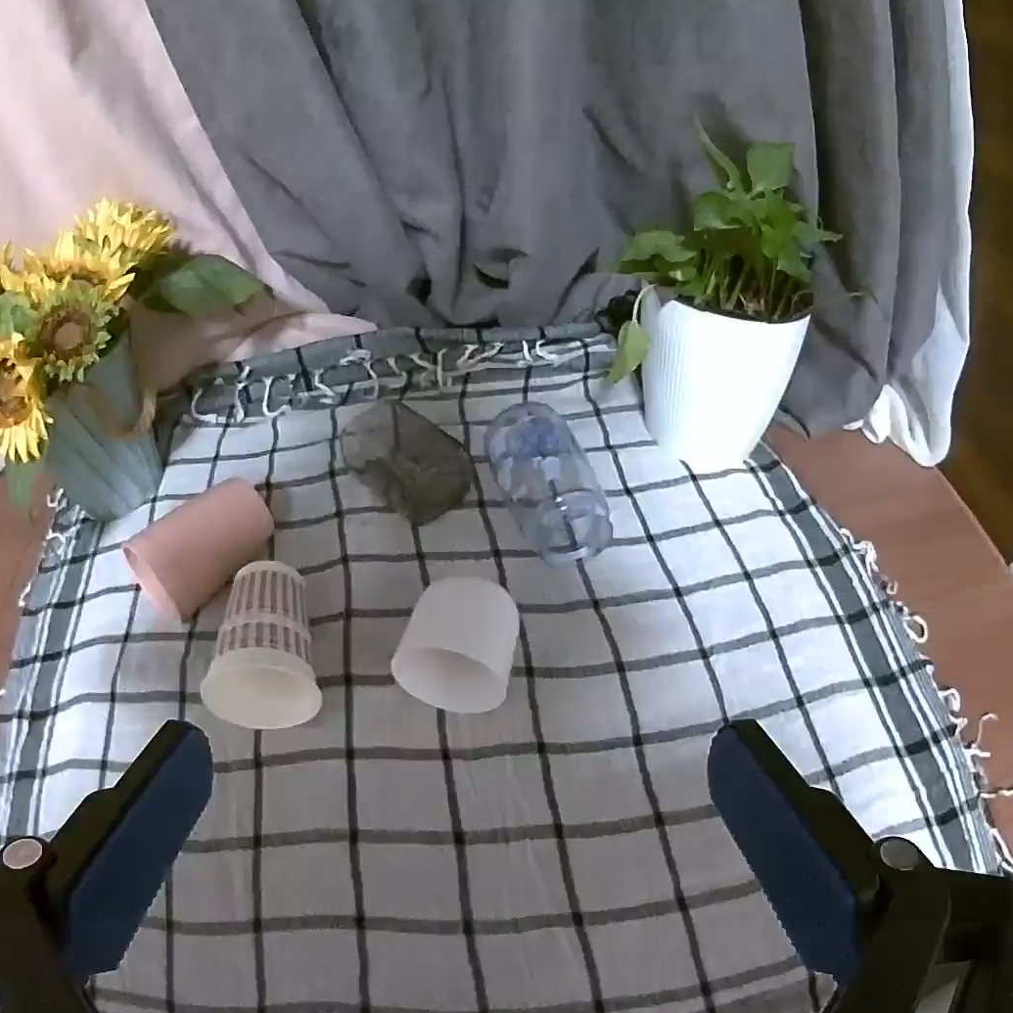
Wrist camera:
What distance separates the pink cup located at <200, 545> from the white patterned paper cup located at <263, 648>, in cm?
12.6 centimetres.
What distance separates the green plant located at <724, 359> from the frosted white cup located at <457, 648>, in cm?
28.9 centimetres.
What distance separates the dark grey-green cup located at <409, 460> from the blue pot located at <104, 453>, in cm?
27.6 centimetres.
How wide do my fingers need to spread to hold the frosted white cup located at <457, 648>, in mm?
65 millimetres.
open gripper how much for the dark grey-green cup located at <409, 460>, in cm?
7.8 centimetres.
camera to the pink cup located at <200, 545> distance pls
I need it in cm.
41.6 centimetres.
